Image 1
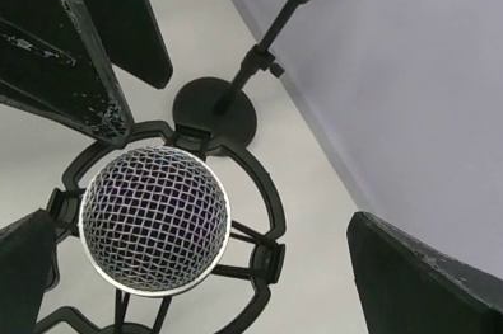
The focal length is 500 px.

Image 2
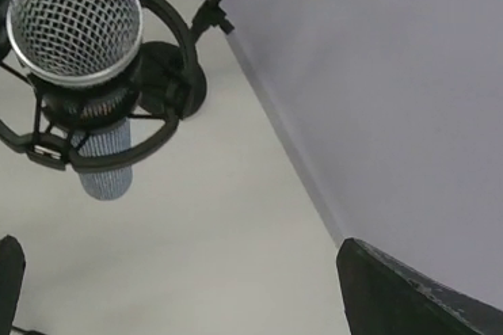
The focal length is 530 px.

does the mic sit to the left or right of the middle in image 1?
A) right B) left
B

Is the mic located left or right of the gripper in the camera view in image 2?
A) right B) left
B

